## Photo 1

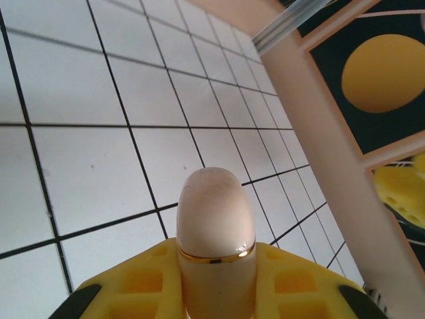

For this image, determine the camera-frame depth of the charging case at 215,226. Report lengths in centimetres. The camera is 6.7 centimeters from the charging case at 215,226.
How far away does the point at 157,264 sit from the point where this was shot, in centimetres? The camera is 7.0 centimeters from the point at 157,264.
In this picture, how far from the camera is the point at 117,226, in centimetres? About 24.2 centimeters from the camera.
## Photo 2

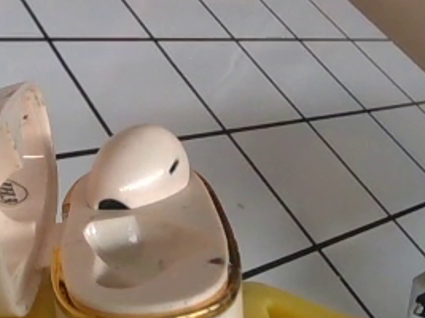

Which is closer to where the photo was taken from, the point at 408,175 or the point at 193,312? The point at 193,312, by the look of it.
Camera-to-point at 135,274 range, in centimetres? 7.5 centimeters, roughly.
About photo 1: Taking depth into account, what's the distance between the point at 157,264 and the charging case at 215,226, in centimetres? They're about 1.9 centimeters apart.
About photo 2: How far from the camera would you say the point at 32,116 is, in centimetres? The point at 32,116 sits about 9.0 centimeters away.
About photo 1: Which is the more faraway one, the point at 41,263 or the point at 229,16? That's the point at 229,16.
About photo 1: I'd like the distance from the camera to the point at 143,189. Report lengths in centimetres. Approximately 27.9 centimeters.
